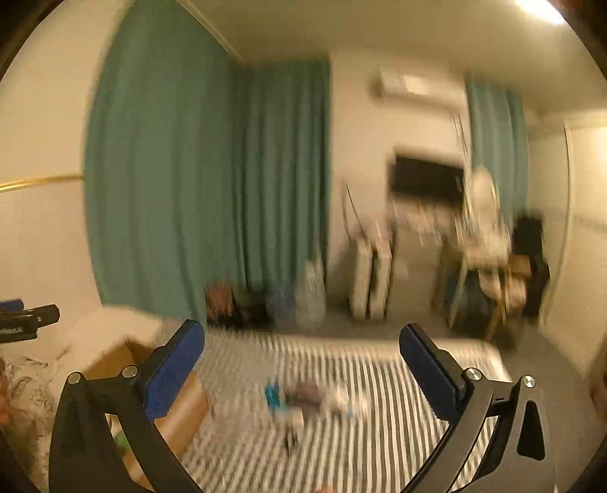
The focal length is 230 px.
Which would the camera see as farther away: pixel x=473, y=329 or pixel x=236, y=159? Format: JSON
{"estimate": "pixel x=236, y=159"}

Give me the difference in range between pixel x=170, y=254 and pixel x=154, y=322, the first being farther. Report lengths in metres. Format: JSON
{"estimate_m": 0.60}

What distance is pixel x=290, y=137 from the camera at? Report lengths in metres. Format: JSON
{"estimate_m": 2.02}

i need the depth for pixel x=188, y=124
Report lengths in metres. Format: JSON
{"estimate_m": 1.29}

Give the depth of pixel x=285, y=128 relative to the camera. Report lengths in metres. Format: JSON
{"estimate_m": 2.00}

